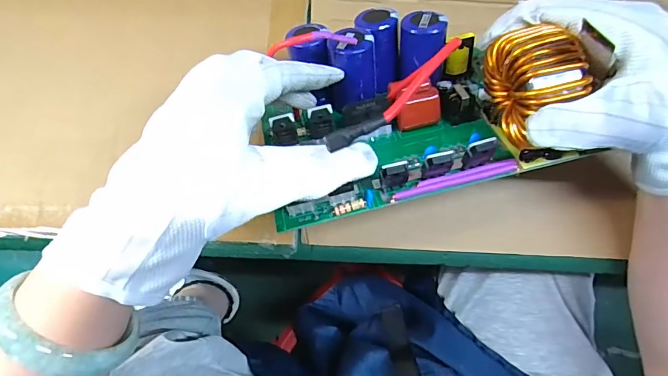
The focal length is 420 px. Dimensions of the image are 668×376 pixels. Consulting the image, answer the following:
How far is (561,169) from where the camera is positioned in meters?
0.323

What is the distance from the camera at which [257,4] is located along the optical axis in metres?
0.341

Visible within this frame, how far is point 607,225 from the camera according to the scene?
326 millimetres

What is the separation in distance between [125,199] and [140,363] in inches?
7.45

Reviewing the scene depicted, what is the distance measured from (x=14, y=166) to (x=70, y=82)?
0.078 meters

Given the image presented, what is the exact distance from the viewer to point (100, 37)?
13.37 inches

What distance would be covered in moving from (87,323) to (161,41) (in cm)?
23.8

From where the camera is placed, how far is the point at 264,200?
0.688ft

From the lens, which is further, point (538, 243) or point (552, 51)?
point (538, 243)

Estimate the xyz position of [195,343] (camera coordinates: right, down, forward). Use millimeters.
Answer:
(-124, 139, 380)

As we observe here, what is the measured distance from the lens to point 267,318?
1.025 meters

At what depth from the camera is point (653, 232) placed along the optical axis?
0.943ft

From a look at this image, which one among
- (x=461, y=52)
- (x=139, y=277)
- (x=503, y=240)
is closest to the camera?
(x=139, y=277)

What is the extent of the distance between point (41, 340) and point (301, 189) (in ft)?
0.445

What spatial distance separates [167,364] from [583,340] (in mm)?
385

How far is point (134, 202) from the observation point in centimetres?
19.7

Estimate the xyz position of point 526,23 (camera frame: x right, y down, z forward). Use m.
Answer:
(0.104, -0.089, 0.229)

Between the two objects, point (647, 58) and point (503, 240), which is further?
point (503, 240)

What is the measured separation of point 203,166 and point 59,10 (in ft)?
0.793

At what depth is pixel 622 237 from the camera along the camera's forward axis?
0.319 meters

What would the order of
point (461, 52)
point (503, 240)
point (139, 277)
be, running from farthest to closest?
point (503, 240) > point (461, 52) > point (139, 277)

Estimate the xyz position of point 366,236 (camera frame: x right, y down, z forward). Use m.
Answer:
(0.025, 0.037, 0.328)
